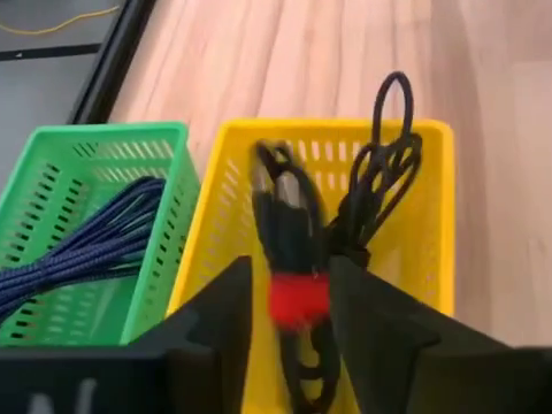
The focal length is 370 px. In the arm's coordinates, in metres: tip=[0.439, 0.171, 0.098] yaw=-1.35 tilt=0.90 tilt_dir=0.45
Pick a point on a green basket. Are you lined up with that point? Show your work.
Green basket: pixel (81, 160)
Where the gripper would land if it went straight down: (322, 321)
Error right in the image ≈ -0.154 m
Error up in the image ≈ 0.119 m
Image right, in the arm's axes = (cos(yaw), sin(yaw)) = (cos(-1.35), sin(-1.35)) = (0.219, -0.976)
Image up, in the arm's axes = (-sin(yaw), cos(yaw)) = (0.976, 0.219)
Move = error right × image right + error up × image up = -0.154 × (0.219, -0.976) + 0.119 × (0.976, 0.219) = (0.082, 0.176) m
New position = tip + move = (0.439, 0.171) + (0.082, 0.176) = (0.521, 0.347) m
Distance to move = √(0.082² + 0.176²) = 0.194 m
Lined up (within 0.02 m)? 0.194 ≥ 0.02, so no
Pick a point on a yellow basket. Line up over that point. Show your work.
Yellow basket: pixel (411, 246)
Where the gripper would land if it went straight down: (322, 321)
Error right in the image ≈ 0.046 m
Error up in the image ≈ 0.043 m
Image right, in the arm's axes = (cos(yaw), sin(yaw)) = (cos(-1.35), sin(-1.35)) = (0.219, -0.976)
Image up, in the arm's axes = (-sin(yaw), cos(yaw)) = (0.976, 0.219)
Move = error right × image right + error up × image up = 0.046 × (0.219, -0.976) + 0.043 × (0.976, 0.219) = (0.052, -0.035) m
New position = tip + move = (0.439, 0.171) + (0.052, -0.035) = (0.491, 0.136) m
Distance to move = √(0.052² + (-0.035)²) = 0.063 m
Lined up to begin with (within 0.02 m)? 0.063 ≥ 0.02, so no
